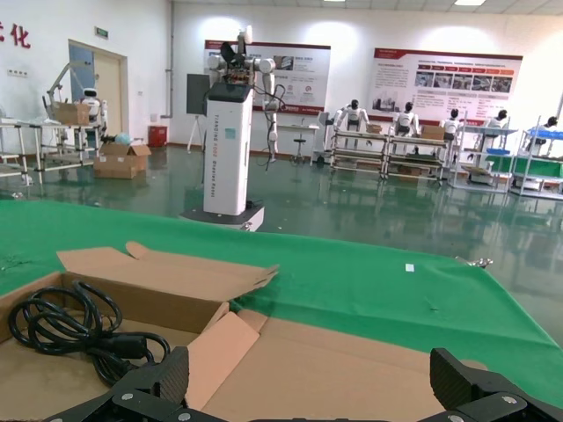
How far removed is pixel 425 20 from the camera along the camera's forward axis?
19.344 feet

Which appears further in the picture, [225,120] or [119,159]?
[119,159]

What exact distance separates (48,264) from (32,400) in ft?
1.121

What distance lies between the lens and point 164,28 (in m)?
6.736

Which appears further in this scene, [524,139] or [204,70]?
[204,70]

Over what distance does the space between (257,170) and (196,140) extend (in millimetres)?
2039

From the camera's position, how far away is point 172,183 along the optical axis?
15.426 feet

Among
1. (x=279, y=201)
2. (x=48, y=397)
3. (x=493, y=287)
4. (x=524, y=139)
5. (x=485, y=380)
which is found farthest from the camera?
(x=524, y=139)

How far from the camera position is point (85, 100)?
198.86 inches

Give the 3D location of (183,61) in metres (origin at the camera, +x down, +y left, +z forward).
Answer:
(-3.010, 1.990, 6.820)

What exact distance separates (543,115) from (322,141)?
12.311 feet

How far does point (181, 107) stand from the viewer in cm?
702.1

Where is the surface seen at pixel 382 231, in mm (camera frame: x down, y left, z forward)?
(183, -970, 3388)

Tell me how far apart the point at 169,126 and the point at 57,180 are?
123.57 inches

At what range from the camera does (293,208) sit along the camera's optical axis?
12.876ft

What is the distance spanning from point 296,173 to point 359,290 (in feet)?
17.121

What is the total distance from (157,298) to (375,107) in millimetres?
6534

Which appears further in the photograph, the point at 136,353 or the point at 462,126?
the point at 462,126

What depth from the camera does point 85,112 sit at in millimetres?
4839

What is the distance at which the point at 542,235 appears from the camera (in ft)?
11.839

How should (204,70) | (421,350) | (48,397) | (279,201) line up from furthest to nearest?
(204,70), (279,201), (421,350), (48,397)

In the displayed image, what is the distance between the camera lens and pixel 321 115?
20.976 feet

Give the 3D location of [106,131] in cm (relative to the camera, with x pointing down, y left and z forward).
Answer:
(-138.0, 297.9, 577.6)
